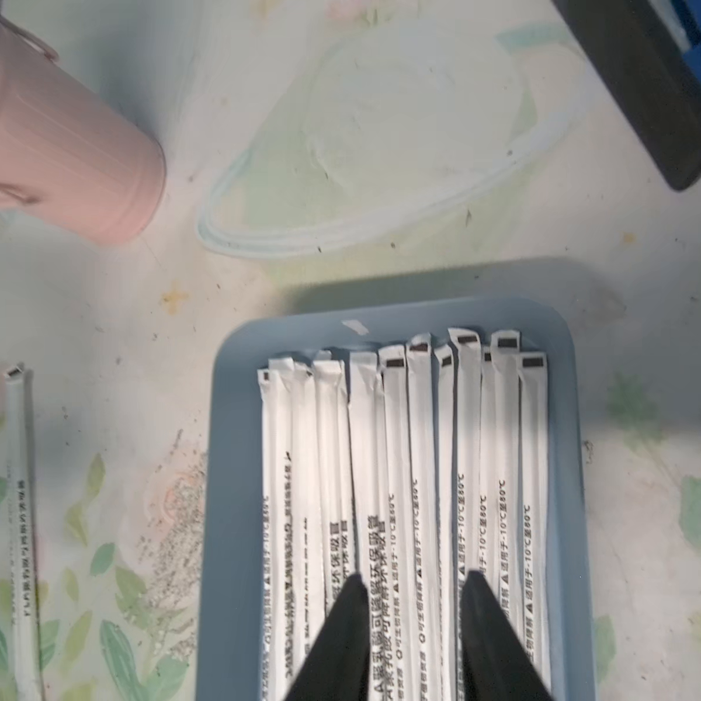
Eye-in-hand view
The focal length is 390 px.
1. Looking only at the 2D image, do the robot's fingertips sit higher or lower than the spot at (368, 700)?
higher
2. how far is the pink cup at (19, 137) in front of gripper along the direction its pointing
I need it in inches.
7.5
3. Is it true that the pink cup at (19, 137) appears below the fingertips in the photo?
no
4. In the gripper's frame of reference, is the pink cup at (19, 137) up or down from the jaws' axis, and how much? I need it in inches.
3.7 up
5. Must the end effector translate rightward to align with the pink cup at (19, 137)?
no
